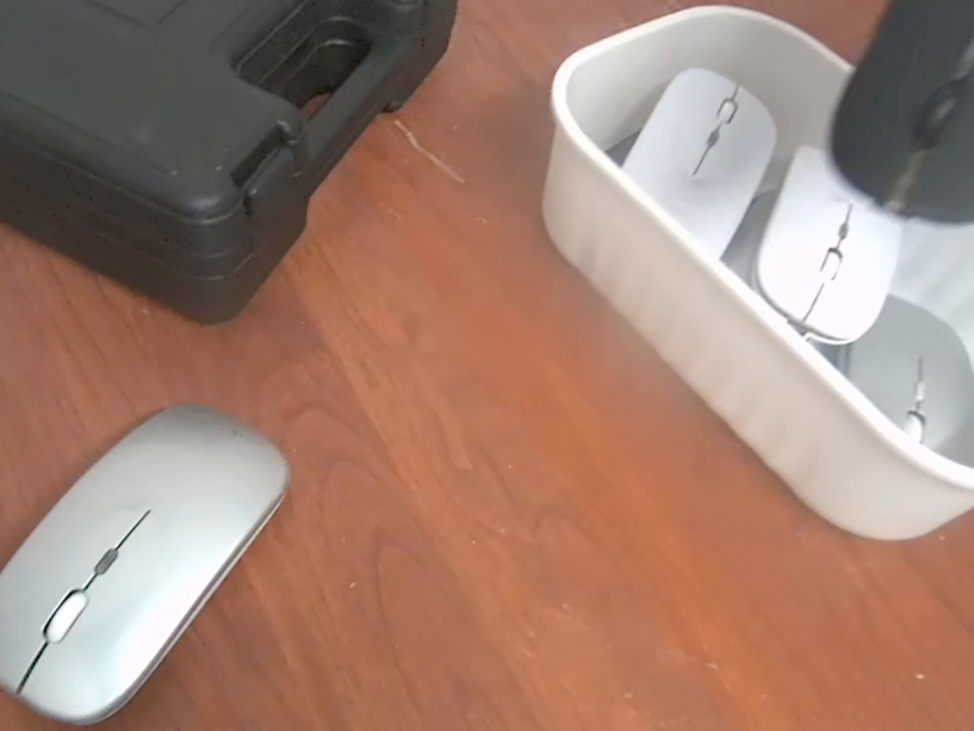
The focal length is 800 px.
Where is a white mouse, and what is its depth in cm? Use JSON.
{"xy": [696, 159], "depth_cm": 35.4}
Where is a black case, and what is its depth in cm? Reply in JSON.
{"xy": [85, 59], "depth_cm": 30.6}
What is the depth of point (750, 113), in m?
0.371
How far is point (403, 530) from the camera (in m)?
0.299
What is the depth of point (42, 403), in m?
0.303
